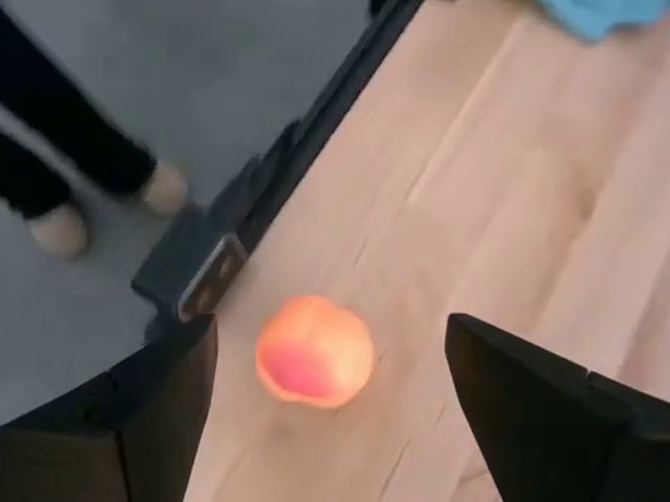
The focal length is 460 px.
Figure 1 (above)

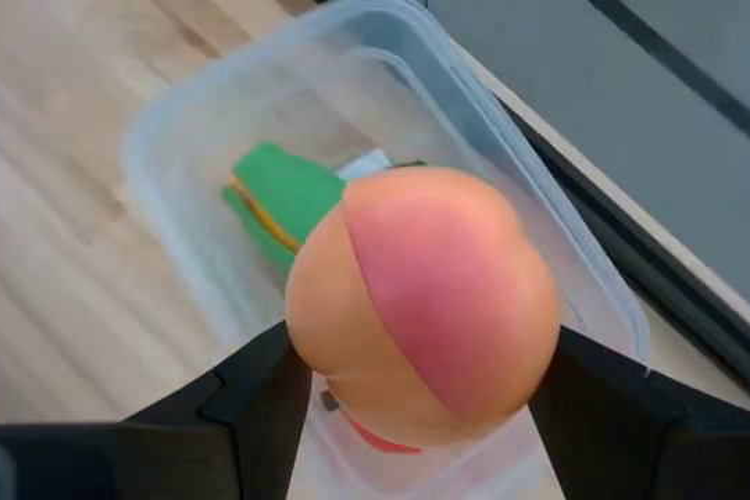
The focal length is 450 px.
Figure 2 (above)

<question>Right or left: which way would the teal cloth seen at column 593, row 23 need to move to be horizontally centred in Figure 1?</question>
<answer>left</answer>
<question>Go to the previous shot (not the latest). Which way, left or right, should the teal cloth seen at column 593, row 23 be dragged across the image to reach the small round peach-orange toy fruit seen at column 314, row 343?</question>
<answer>left</answer>
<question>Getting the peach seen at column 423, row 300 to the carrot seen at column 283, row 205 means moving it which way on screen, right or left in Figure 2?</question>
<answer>left</answer>
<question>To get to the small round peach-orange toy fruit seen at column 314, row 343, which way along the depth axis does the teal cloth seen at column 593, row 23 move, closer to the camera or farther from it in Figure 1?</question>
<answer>closer</answer>
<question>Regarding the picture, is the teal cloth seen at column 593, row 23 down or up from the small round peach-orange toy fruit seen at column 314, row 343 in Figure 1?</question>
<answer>up</answer>
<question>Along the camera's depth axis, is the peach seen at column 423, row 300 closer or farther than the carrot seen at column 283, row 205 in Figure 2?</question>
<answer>closer</answer>
